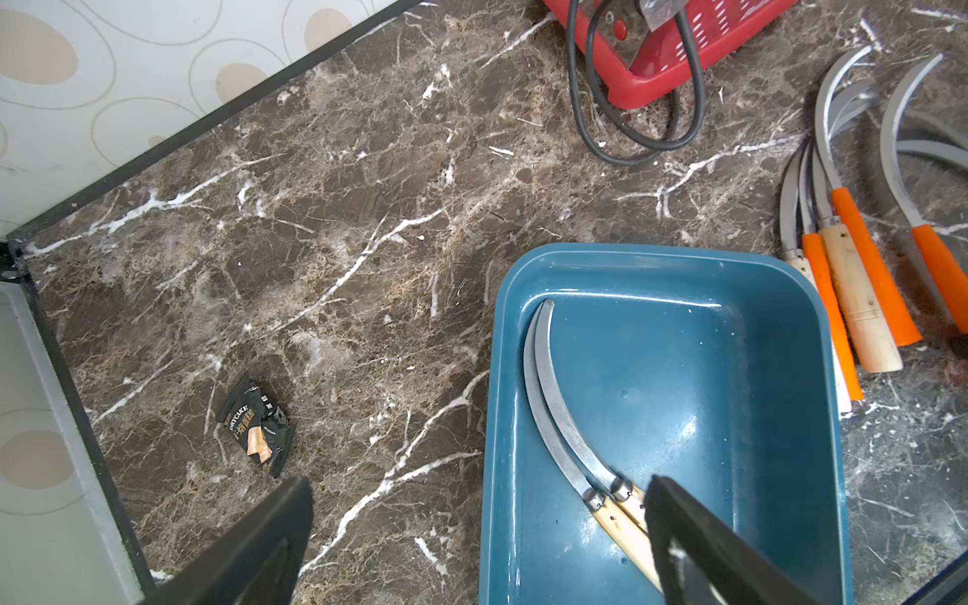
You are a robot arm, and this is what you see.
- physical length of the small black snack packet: 7.7 centimetres.
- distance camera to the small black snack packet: 29.7 centimetres.
